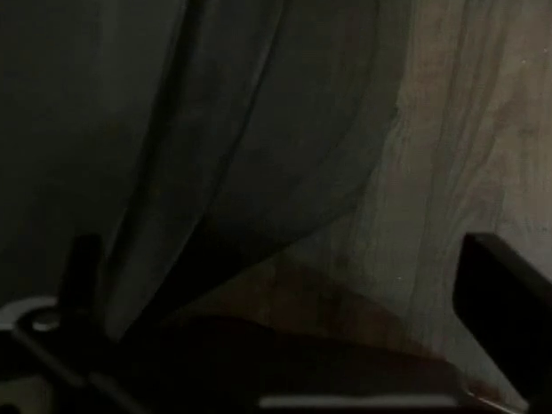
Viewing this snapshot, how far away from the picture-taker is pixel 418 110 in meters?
0.82

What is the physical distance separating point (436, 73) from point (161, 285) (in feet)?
2.16

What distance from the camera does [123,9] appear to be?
188 mm

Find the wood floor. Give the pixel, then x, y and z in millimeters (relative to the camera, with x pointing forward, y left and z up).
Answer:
(516, 147), at (795, -265, 68)

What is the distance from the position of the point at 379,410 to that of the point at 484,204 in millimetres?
744

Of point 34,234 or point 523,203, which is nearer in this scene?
point 34,234

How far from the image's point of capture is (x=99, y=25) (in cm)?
19.0

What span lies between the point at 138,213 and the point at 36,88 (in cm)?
5.2

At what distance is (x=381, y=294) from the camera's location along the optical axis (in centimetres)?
85.9

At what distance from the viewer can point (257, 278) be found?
3.003 ft

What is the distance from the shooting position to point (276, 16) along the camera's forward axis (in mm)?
196

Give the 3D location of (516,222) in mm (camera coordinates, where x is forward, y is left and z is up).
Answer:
(801, -268, -18)

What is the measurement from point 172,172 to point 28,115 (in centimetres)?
5.1

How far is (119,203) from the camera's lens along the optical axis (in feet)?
0.66

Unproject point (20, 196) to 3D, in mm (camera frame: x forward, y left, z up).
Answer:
(208, 85, 3)

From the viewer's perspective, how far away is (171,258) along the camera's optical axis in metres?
0.21

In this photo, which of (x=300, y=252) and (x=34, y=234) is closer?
(x=34, y=234)
